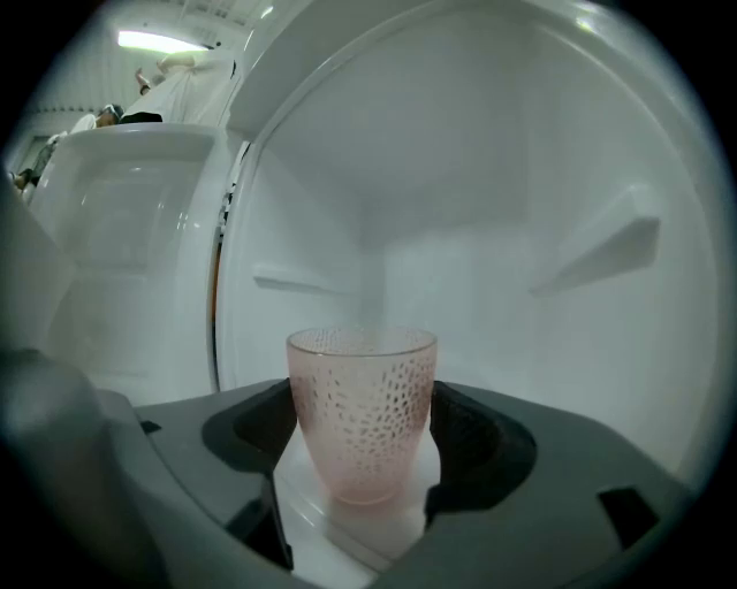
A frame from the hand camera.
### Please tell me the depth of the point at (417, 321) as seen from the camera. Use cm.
18.3 centimeters.

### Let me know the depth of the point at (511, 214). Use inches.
4.9 inches.

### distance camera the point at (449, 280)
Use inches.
6.5 inches.

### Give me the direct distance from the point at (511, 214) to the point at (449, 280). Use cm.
8.8 centimeters.

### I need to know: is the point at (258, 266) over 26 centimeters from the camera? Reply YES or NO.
NO.

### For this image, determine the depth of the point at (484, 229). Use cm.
14.3 centimeters.

